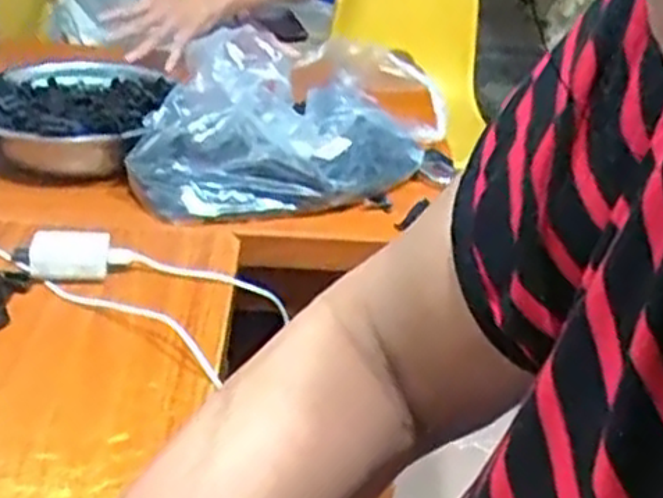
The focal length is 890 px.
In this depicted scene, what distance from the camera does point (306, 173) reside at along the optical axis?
78.8 centimetres

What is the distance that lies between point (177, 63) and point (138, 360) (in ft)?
1.990

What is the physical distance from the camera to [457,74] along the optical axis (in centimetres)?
191.5

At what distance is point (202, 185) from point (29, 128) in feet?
0.528

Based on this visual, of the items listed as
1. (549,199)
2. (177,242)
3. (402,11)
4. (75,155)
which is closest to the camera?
(549,199)

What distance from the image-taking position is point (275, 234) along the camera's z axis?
0.746m

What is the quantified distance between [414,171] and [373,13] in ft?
3.744

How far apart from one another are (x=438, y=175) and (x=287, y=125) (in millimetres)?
168

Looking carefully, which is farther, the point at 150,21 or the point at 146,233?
the point at 150,21

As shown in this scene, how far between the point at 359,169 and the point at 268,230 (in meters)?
0.111

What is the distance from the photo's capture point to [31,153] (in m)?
0.806

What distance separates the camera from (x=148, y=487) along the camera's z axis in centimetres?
32.4

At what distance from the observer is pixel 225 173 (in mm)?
746

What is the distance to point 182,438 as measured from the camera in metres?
0.339

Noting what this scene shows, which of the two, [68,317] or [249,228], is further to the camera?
[249,228]

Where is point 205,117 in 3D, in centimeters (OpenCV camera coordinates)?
(-10.9, -11.3, 76.5)

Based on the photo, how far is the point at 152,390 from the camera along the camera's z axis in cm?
54.5

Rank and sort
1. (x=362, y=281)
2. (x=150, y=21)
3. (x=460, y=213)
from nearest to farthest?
(x=460, y=213) < (x=362, y=281) < (x=150, y=21)

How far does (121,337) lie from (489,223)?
0.371 m

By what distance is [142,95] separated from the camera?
827 millimetres

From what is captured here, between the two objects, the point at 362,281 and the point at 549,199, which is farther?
the point at 362,281

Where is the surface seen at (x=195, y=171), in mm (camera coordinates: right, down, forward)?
(-115, -65, 748)

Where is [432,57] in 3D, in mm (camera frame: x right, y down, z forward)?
(216, -406, 1889)
